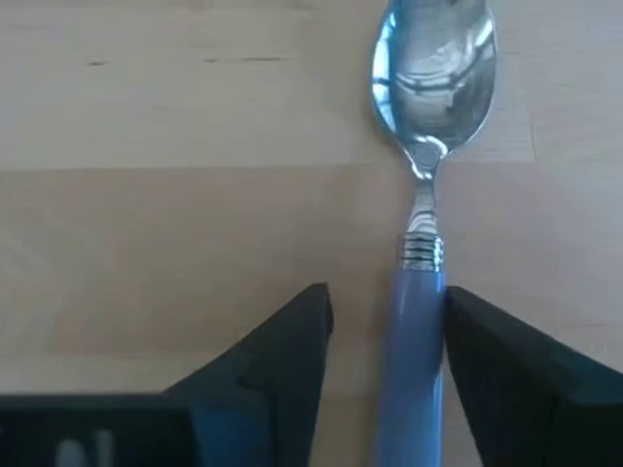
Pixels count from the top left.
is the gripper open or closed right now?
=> it's open, with a clear gap between its jaws.
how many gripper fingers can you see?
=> two fingers
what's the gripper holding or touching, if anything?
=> it isn't gripping anything, but its right finger looks to be right up against the spoon's handle.
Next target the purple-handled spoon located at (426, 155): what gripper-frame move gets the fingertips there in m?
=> Right 0.008 metres, up 0.036 metres, forward 0.013 metres.
